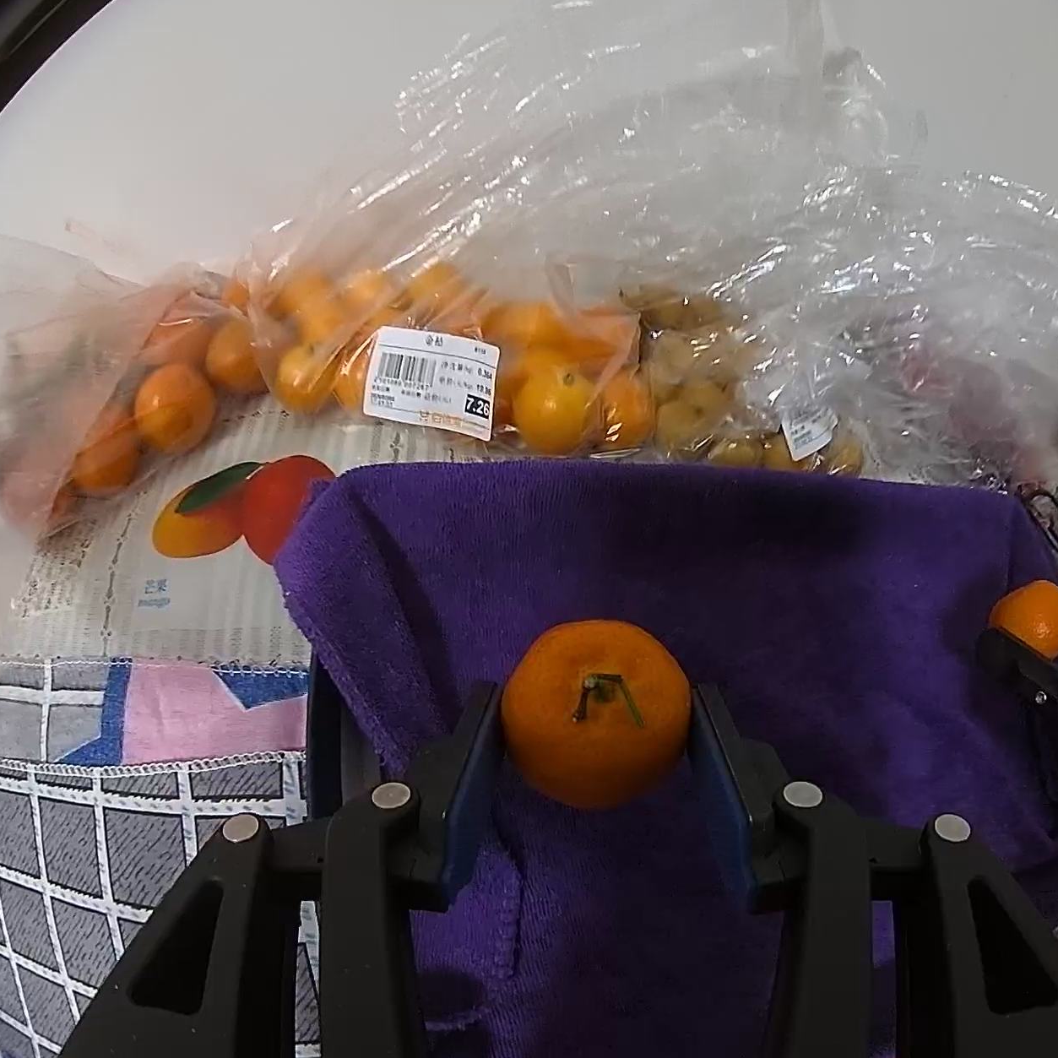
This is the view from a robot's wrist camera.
the printed fruit mat seen at (181, 528) depth estimate (centimeters):
15
the stemmed tangerine seen at (594, 711) depth estimate (centimeters):
9
the purple towel seen at (688, 553) depth estimate (centimeters):
18
